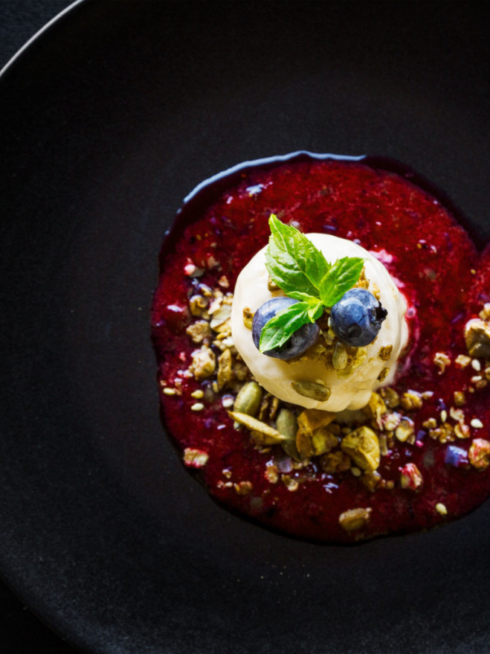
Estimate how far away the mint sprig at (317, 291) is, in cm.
37.4
